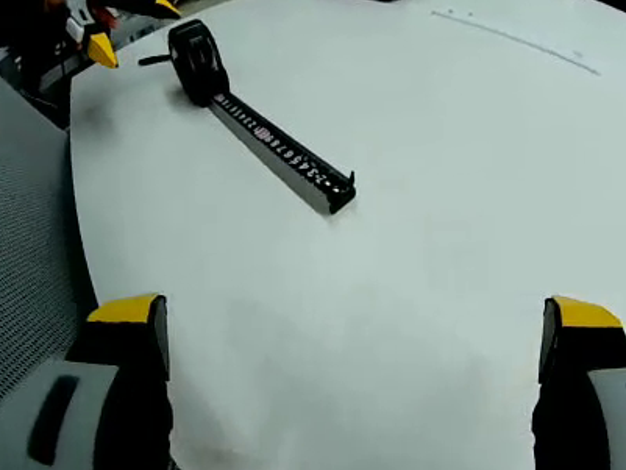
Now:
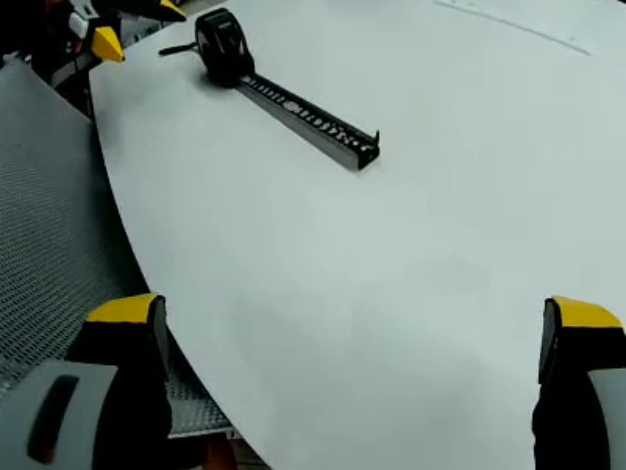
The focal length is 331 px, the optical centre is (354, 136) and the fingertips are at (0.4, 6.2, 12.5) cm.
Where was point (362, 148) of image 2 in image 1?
[335, 190]
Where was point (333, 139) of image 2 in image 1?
[304, 177]
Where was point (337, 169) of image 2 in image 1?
[308, 211]
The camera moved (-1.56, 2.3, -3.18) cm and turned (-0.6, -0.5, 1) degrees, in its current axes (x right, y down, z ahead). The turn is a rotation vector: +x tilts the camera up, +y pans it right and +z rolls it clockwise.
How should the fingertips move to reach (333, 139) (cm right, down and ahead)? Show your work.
Match in image 1: (304, 177)
Lens distortion: small
Corrected for the turn = (304, 177) rotated by (0.6, 0.5, -1) degrees = (308, 174)
Parallax in y = 174 - 139 = 35 px
Pixels from centre = 174 - 136 = 38 px
Depth = (focal length × move down - pixels from centre × move ahead) / parallax = (331 × 2.3 - 38 × (-3.18)) / 35 = (761.3 - (-120.84)) / 35 = 882.14 / 35 = 25.2 cm
Right of the camera = (x - centre x) × depth / focal length = (333 - 354) × 25.2 / 331 = -1.6 cm
Down from the camera = (y - centre y) × depth / focal length = (139 - 136) × 25.2 / 331 = 0.2 cm
Offset = (right, down, depth) - fingertips = (-1.6, 0.2, 25.2) - (0.4, 6.2, 12.5) = (-2.0, -6.0, 12.7) cm
If I closed now, would that point be between the fingertips? no
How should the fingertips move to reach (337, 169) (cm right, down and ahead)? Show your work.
Match in image 1: (308, 211)
Lens distortion: small
Corrected for the turn = (308, 211) rotated by (0.6, 0.5, -1) degrees = (312, 208)
Parallax in y = 208 - 169 = 39 px
Pixels from centre = 208 - 136 = 72 px
Depth = (focal length × move down - pixels from centre × move ahead) / parallax = (331 × 2.3 - 72 × (-3.18)) / 39 = (761.3 - (-228.96)) / 39 = 990.26 / 39 = 25.4 cm
Right of the camera = (x - centre x) × depth / focal length = (337 - 354) × 25.4 / 331 = -1.3 cm
Down from the camera = (y - centre y) × depth / focal length = (169 - 136) × 25.4 / 331 = 2.5 cm
Offset = (right, down, depth) - fingertips = (-1.3, 2.5, 25.4) - (0.4, 6.2, 12.5) = (-1.7, -3.7, 12.9) cm
If I closed now, would that point be between the fingertips? no
